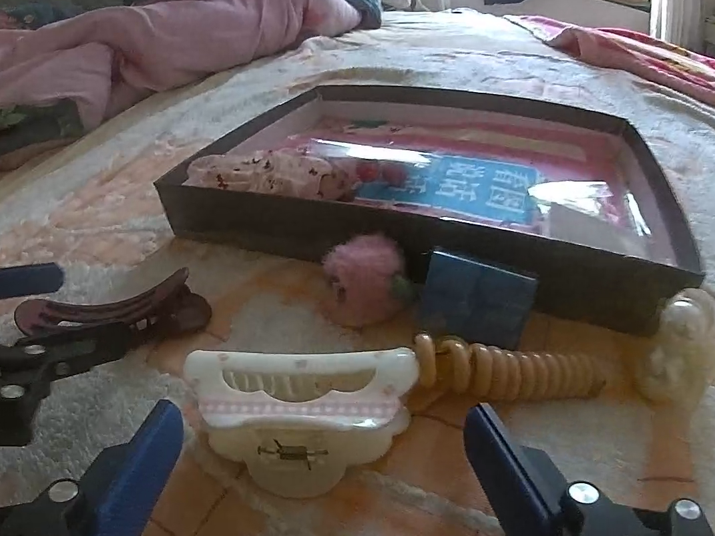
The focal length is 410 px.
[request] State whether the pink pompom at x=366, y=270 lies to the right or left of the shallow dark-walled box at x=592, y=285 as seen in the image.
1: left 2: right
[reply] 1: left
[request] Is the pink pompom at x=366, y=270 narrow enough to fit between the fingers when they open to 0.05m?
1: No 2: Yes
[reply] 2: Yes
